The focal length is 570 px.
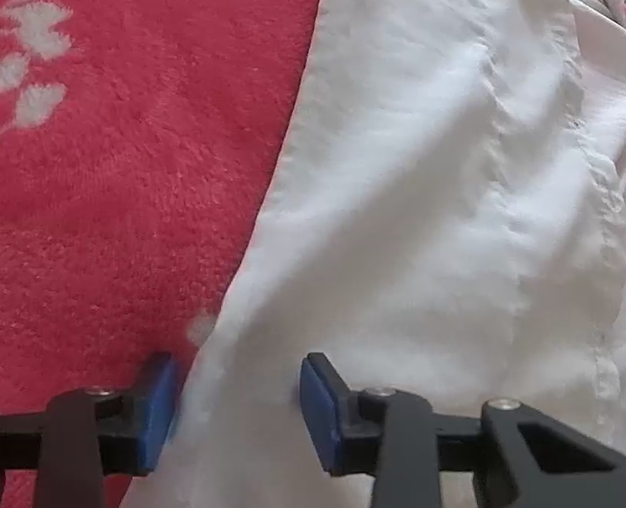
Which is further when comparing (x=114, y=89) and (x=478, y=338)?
(x=478, y=338)

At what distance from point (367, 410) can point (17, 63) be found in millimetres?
139

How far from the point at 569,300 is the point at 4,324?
0.245m

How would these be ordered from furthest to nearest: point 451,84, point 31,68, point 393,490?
point 451,84 > point 31,68 > point 393,490

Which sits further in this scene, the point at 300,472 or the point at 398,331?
the point at 398,331

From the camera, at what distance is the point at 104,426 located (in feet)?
0.309

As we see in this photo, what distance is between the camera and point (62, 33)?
0.161m

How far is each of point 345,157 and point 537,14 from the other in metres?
0.269

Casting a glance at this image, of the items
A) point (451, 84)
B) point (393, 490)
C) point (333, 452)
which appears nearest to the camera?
point (393, 490)

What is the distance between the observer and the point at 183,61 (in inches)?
7.26

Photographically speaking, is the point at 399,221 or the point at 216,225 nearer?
the point at 216,225

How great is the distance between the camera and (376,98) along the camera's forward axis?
22.9 centimetres

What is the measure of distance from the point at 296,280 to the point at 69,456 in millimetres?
108

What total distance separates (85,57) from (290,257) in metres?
0.092

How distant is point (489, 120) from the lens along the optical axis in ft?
0.889

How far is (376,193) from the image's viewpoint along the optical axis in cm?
20.7

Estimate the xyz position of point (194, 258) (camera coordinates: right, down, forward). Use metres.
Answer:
(-0.035, 0.001, 0.166)

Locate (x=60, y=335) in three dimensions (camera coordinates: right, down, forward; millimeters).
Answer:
(-65, 22, 136)

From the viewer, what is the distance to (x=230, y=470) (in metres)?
0.143

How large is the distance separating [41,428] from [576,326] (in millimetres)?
249

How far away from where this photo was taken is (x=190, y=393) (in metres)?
0.146

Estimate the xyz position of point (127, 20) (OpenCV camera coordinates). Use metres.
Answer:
(-0.062, -0.081, 0.176)

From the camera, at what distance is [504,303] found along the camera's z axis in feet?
0.757
